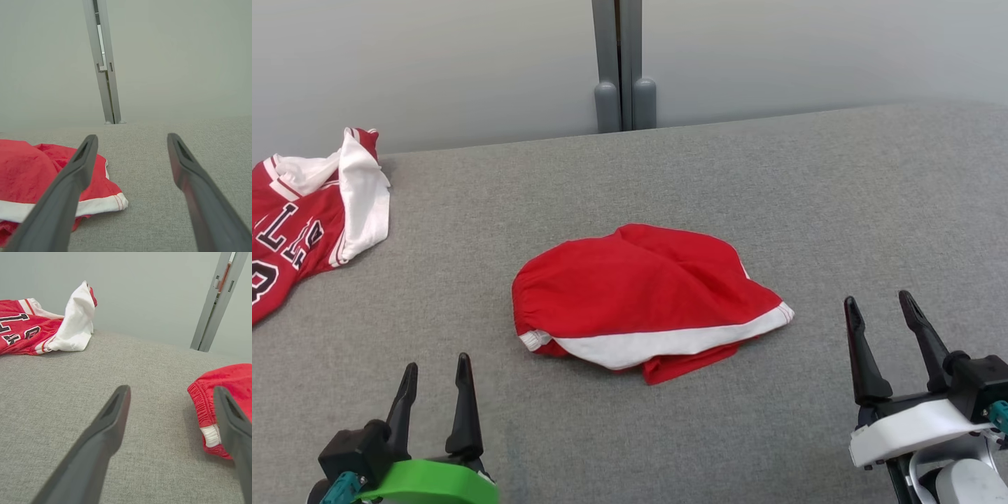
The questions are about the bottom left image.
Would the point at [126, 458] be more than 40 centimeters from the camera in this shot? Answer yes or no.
No
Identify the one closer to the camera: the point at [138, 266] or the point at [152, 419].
The point at [152, 419]
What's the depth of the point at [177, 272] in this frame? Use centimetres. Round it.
62 centimeters
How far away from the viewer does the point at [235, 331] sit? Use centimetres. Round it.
69 centimeters
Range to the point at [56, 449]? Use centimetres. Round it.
21 centimeters
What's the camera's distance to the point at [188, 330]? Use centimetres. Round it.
72 centimeters
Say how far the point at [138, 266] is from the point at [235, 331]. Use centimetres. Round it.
40 centimeters
